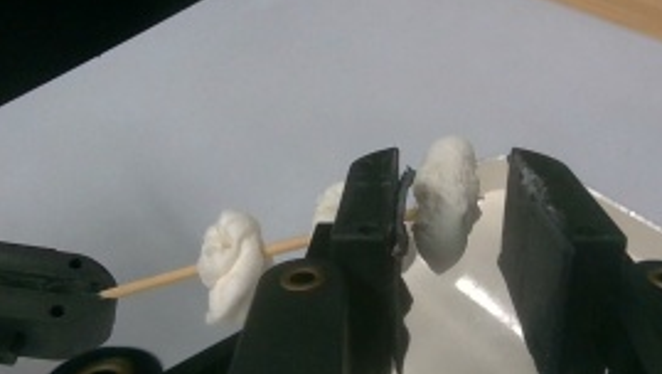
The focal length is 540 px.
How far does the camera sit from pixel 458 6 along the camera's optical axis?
1.232ft

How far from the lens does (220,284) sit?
11.9 cm

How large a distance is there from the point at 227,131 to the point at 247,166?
1.42 inches

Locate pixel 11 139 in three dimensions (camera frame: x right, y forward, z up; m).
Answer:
(-0.214, 0.390, 0.033)

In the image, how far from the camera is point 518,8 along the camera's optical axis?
35.9 centimetres

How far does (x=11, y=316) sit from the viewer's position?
13.2 cm

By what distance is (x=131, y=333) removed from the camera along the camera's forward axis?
26.5 cm

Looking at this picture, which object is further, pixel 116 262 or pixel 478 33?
pixel 478 33

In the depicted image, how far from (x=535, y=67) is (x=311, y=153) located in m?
0.148

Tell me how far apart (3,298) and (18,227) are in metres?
0.221

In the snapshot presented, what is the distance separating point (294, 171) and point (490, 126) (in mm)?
114

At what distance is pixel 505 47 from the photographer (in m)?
0.335

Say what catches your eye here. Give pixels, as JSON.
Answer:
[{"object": "marshmallow", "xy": [446, 198]}]

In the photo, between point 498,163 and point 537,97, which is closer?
point 498,163

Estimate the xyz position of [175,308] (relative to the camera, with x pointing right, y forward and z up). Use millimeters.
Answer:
(-72, 267, -57)

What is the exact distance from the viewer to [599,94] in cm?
29.0

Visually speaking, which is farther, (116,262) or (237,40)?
(237,40)

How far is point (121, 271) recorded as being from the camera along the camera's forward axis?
29.0cm
